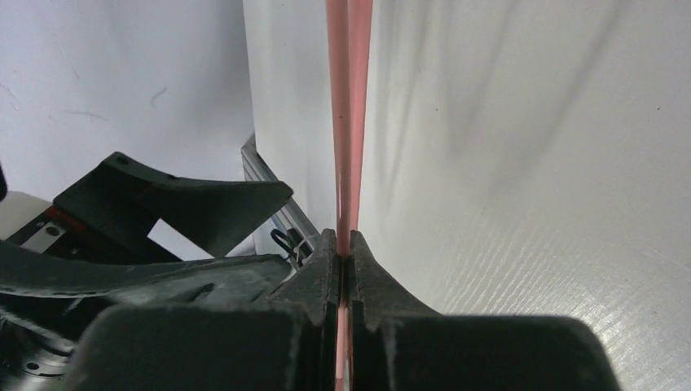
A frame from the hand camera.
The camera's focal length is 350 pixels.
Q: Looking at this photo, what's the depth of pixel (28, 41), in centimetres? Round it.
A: 41 centimetres from the camera.
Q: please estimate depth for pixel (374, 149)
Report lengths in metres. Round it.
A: 0.28 metres or so.
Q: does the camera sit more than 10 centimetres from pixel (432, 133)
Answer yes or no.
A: yes
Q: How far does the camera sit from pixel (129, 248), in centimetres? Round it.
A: Approximately 20 centimetres.
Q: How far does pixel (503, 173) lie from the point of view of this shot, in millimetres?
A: Close to 185 millimetres.
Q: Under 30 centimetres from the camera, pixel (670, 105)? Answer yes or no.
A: yes
